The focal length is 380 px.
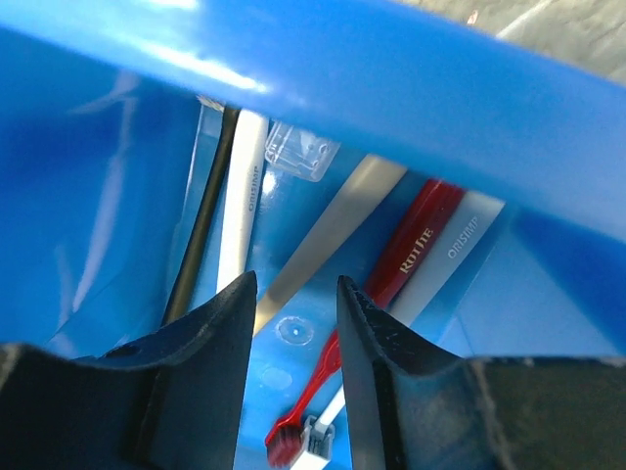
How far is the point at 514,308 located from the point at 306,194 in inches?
3.33

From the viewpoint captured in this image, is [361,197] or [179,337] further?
[361,197]

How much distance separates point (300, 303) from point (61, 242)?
100 millimetres

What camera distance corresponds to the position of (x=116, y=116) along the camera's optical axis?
4.02 inches

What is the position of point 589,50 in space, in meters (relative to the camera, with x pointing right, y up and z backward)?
(0.089, 0.060, -0.121)

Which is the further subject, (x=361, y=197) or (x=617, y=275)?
(x=361, y=197)

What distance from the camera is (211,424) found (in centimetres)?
8.4

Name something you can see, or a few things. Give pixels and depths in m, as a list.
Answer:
- red toothbrush (411, 256): 0.148 m
- grey handle (333, 231): 0.146 m

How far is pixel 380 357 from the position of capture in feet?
0.235

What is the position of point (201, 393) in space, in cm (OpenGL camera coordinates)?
(-2.2, -3.1, -7.5)

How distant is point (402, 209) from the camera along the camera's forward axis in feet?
0.487

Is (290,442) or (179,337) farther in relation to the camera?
(290,442)

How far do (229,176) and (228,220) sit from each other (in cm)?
1.7

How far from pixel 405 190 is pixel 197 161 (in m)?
0.081

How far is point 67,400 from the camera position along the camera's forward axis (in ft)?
0.129

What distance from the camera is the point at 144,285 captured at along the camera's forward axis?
150 mm

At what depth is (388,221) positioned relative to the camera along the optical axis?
5.95 inches

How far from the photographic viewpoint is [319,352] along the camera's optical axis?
18.4cm
